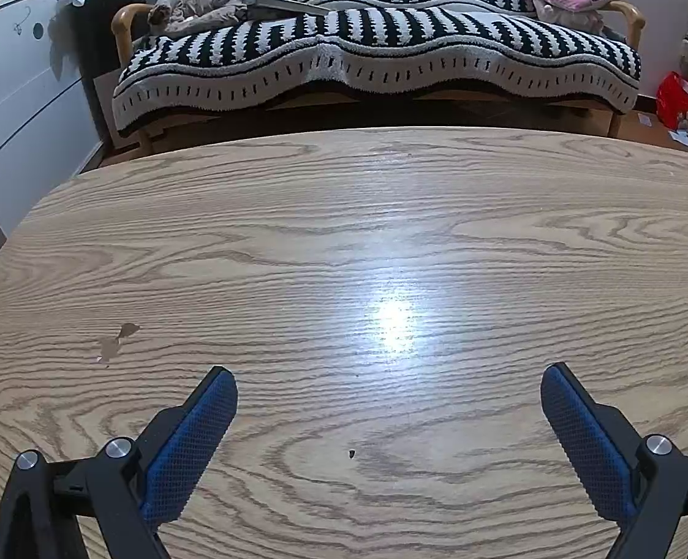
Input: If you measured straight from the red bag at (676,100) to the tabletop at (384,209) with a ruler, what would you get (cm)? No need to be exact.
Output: Approx. 237 centimeters
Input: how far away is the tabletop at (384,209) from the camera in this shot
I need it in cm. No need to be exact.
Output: Approx. 33 centimeters
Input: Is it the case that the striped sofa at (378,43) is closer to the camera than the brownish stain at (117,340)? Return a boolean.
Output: False
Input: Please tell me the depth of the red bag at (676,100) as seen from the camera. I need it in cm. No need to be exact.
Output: Approx. 135 centimeters
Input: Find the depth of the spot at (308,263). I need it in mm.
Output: Approx. 288 millimeters
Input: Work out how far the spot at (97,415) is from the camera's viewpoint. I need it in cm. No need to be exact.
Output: Approx. 21 centimeters
